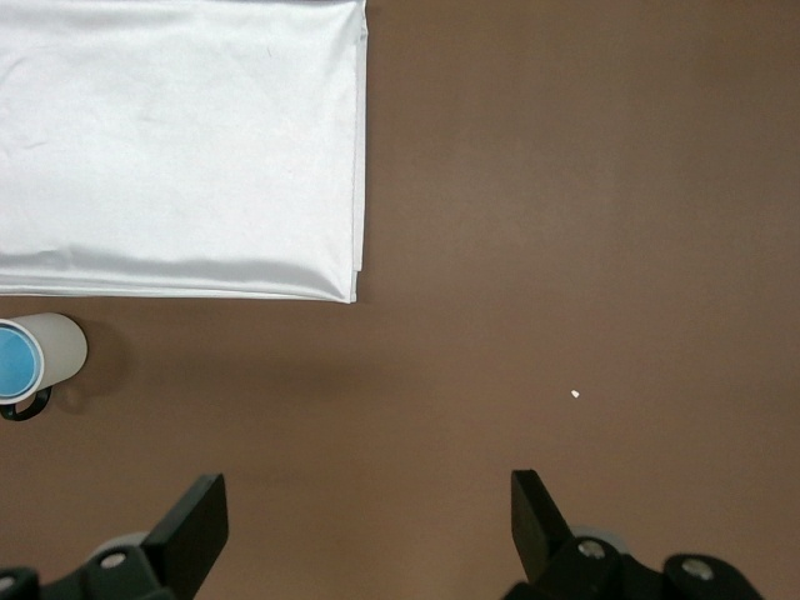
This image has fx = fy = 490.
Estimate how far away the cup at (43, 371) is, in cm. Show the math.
Real span ~ 11.2 cm
Edge pixels: (43, 314), (43, 409)
Span in pixels = 409 - 314 = 95 px
Depth = focal length * real span / span in pixels = 490 * 11.2 / 95 = 57.8 cm
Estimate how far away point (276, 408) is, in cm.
61.7
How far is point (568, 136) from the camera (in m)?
0.579
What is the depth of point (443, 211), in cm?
58.9
